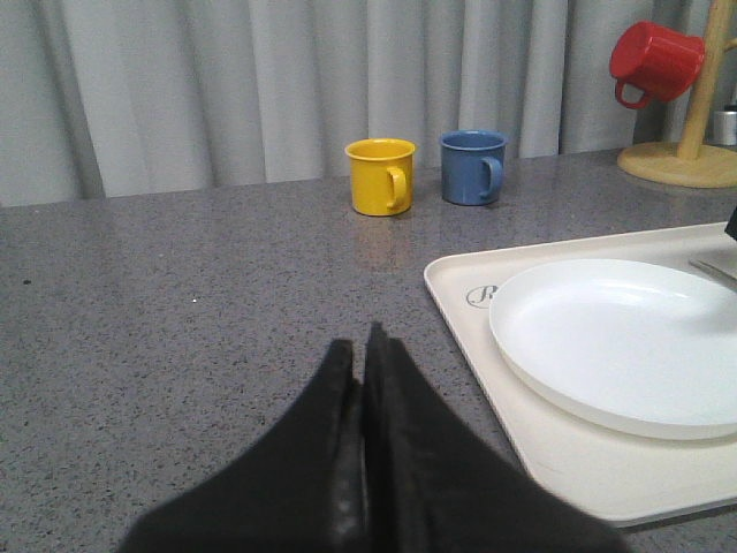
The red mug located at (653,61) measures 9.7 cm across.
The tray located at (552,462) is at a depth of 30.1 cm.
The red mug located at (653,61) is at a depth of 61.7 cm.
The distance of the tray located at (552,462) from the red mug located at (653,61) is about 49.5 cm.
